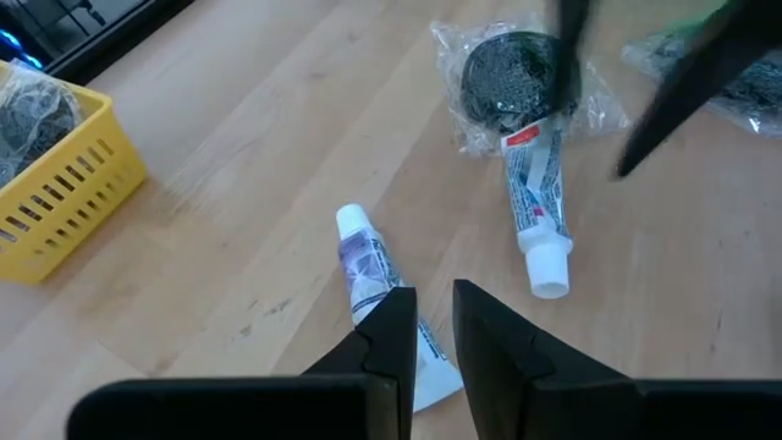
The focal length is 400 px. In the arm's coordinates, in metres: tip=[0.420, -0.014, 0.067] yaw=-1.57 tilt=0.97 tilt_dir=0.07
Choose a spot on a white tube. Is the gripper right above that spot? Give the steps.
White tube: at (530, 146)
Where the gripper would land: (433, 361)
Offset right in the picture ≈ 0.055 m
Offset up in the picture ≈ 0.102 m
Picture right, in the arm's axes = (cos(yaw), sin(yaw)) = (cos(-1.57), sin(-1.57)) = (0.001, -1.000)
Picture up, in the arm's axes = (-sin(yaw), cos(yaw)) = (1.000, 0.001)
Move = offset right · picture right + offset up · picture up = 0.055 · (0.001, -1.000) + 0.102 · (1.000, 0.001) = (0.102, -0.055) m
Goal = tip + move = (0.420, -0.014) + (0.102, -0.055) = (0.522, -0.069) m
Distance to move = √(0.102² + (-0.055)²) = 0.116 m
Lined up (within 0.02 m)? 0.116 ≥ 0.02, so no
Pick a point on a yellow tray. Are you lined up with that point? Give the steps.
Yellow tray: at (61, 197)
Where the gripper would land: (433, 361)
Offset right in the picture ≈ -0.199 m
Offset up in the picture ≈ 0.089 m
Picture right, in the arm's axes = (cos(yaw), sin(yaw)) = (cos(-1.57), sin(-1.57)) = (0.001, -1.000)
Picture up, in the arm's axes = (-sin(yaw), cos(yaw)) = (1.000, 0.001)
Move = offset right · picture right + offset up · picture up = -0.199 · (0.001, -1.000) + 0.089 · (1.000, 0.001) = (0.089, 0.199) m
Goal = tip + move = (0.420, -0.014) + (0.089, 0.199) = (0.509, 0.185) m
Distance to move = √(0.089² + 0.199²) = 0.218 m
Lined up (within 0.02 m)? 0.218 ≥ 0.02, so no
